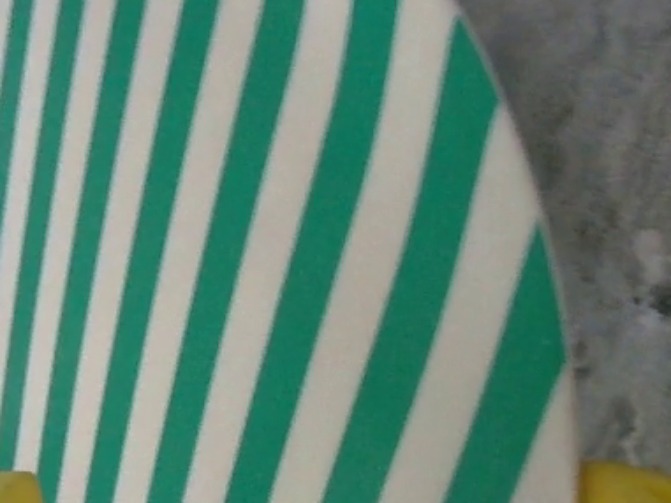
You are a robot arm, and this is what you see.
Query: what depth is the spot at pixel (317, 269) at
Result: About 4.7 in
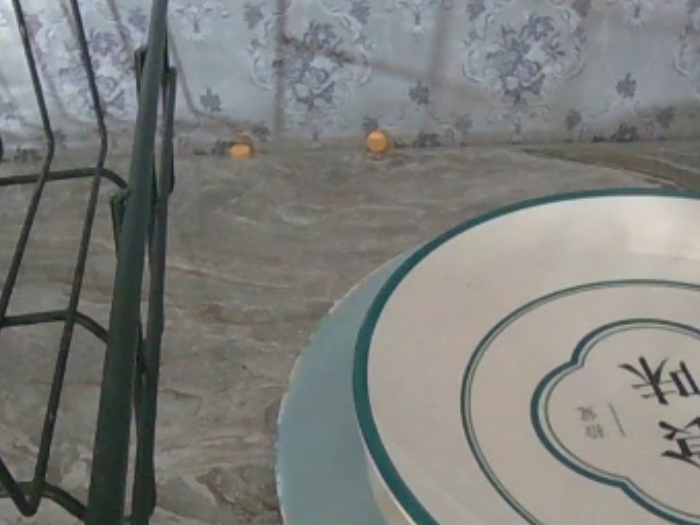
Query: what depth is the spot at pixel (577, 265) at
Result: About 11.7 in
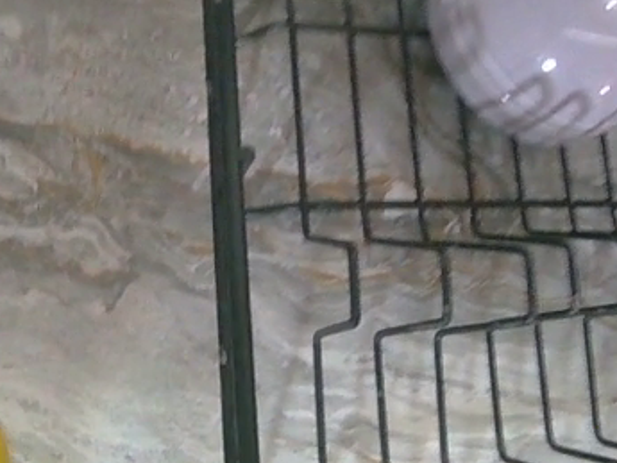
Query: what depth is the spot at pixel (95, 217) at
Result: About 10.6 in
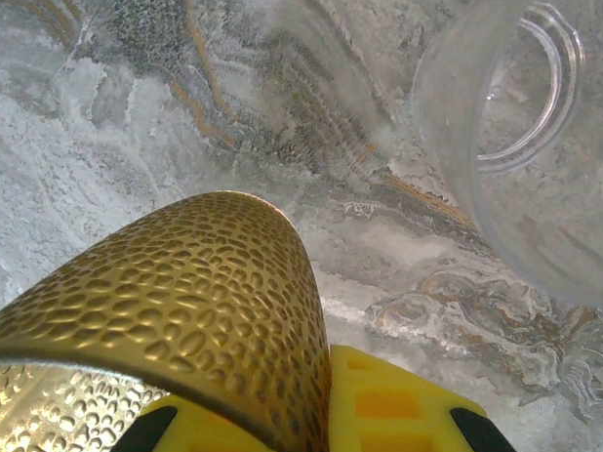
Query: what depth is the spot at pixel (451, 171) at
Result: About 5.7 in
